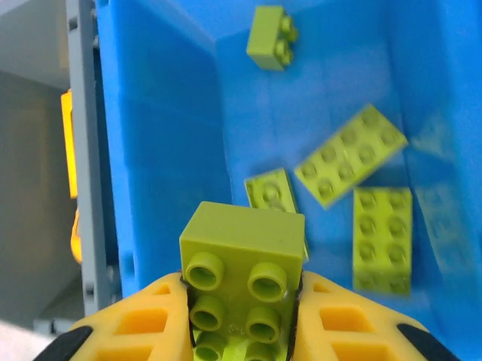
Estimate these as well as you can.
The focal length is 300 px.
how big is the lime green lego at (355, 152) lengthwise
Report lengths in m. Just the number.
0.063

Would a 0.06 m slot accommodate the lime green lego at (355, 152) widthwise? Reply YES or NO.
YES

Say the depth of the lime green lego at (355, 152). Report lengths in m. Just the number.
0.182

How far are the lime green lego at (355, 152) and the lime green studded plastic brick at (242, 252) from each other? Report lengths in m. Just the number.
0.134

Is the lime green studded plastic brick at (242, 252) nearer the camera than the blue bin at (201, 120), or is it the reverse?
lime green studded plastic brick

